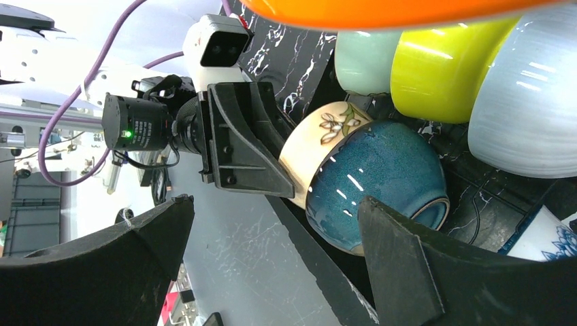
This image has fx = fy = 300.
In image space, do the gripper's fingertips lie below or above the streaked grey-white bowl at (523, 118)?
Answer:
below
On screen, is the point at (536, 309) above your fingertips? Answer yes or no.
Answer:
no
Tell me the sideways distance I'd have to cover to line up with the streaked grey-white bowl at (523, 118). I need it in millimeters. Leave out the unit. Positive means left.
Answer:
-122
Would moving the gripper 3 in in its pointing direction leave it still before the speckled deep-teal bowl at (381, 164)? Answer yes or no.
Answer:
no
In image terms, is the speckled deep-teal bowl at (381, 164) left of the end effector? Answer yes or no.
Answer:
no
